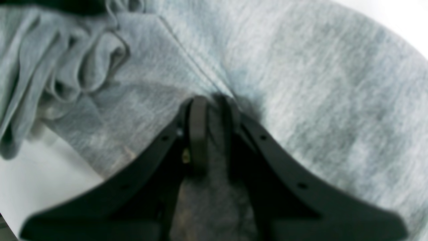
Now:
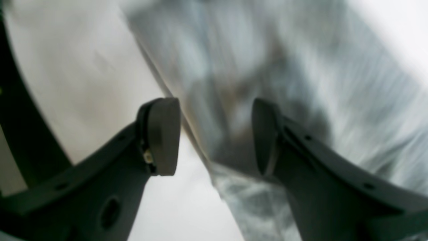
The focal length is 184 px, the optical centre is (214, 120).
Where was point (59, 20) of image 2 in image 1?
out of view
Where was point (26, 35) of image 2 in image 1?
out of view
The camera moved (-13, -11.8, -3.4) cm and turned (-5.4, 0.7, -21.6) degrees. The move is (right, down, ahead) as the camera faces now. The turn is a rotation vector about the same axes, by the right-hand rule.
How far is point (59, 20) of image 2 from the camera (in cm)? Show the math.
In image 1: out of view, so can't triangulate
Estimated depth ≈ 20.3 cm
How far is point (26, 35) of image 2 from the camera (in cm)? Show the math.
In image 1: out of view, so can't triangulate
Estimated depth ≈ 21.1 cm
